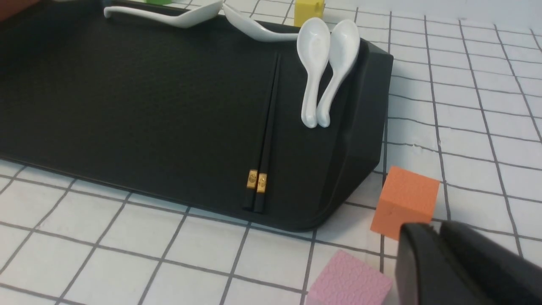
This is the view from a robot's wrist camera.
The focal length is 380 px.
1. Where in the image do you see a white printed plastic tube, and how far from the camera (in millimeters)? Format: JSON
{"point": null, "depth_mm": null}
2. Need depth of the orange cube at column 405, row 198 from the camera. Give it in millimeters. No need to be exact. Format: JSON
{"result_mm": 248}
